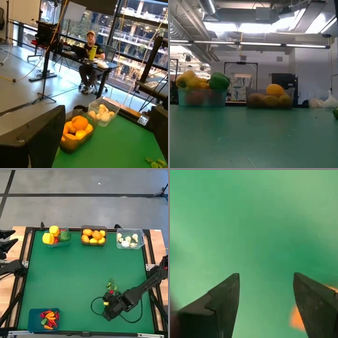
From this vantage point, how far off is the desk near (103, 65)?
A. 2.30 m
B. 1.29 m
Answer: A. 2.30 m
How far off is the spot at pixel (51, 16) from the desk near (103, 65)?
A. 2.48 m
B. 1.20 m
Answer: A. 2.48 m
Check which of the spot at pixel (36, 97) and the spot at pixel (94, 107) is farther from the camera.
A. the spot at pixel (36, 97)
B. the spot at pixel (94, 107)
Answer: A. the spot at pixel (36, 97)
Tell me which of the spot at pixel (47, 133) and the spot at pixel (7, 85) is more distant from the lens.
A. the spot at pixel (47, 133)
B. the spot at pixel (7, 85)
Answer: B. the spot at pixel (7, 85)
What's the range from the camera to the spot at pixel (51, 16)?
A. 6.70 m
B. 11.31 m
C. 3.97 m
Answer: C. 3.97 m
